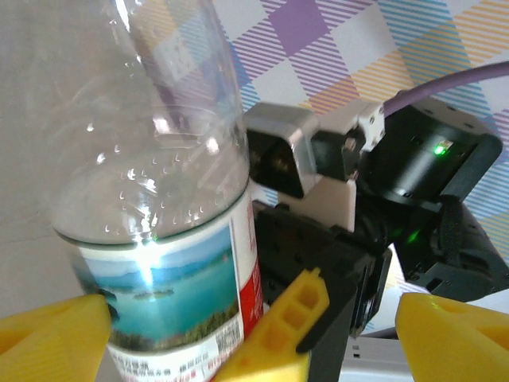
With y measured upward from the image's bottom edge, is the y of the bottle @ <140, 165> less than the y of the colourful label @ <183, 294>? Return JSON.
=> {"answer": "no"}
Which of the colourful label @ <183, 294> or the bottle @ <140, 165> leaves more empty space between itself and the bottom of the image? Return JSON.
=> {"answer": "the bottle"}
